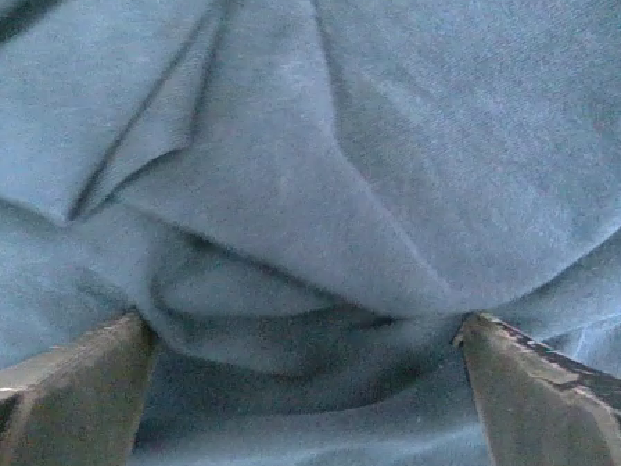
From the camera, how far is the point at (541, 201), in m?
Its depth is about 0.12 metres.
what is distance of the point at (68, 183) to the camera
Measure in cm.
Maybe 12 centimetres.
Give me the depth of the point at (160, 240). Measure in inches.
Roughly 5 inches.
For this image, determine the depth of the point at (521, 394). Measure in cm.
11 centimetres, roughly.
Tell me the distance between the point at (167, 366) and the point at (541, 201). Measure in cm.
I get 10 centimetres.
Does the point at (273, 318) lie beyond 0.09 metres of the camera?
yes
